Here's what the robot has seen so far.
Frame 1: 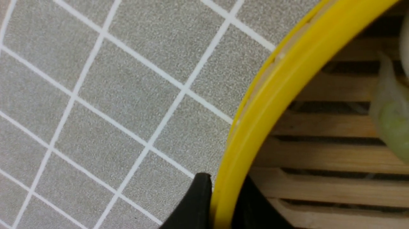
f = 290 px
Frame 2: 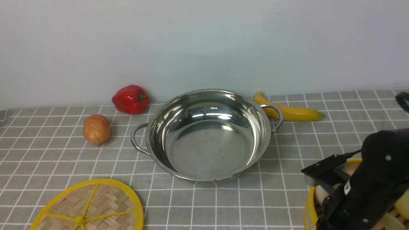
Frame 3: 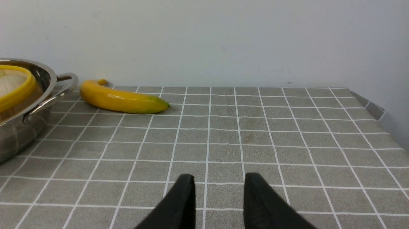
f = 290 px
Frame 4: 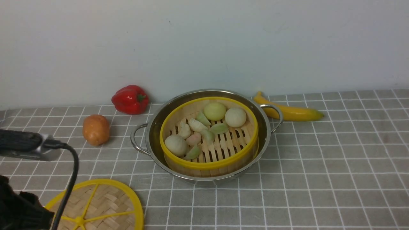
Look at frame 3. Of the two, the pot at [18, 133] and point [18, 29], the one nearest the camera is the pot at [18, 133].
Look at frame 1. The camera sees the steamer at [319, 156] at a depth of 5 inches.
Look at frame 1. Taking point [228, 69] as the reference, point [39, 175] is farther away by 2 inches.
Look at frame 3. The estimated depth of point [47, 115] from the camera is 17 inches.
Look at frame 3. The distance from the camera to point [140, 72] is 23 inches.
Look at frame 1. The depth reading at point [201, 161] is 6 inches.
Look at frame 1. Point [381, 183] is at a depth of 5 inches.
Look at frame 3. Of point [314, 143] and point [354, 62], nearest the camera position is point [314, 143].
